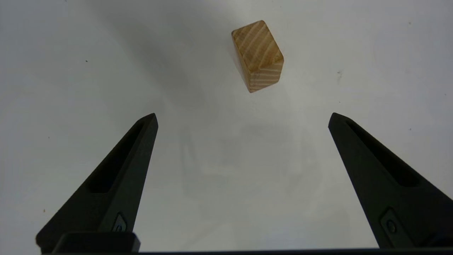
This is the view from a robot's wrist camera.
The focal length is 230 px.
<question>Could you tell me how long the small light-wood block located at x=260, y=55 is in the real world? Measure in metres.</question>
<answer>roughly 0.047 m</answer>
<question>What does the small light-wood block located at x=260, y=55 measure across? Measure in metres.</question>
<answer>roughly 0.027 m</answer>
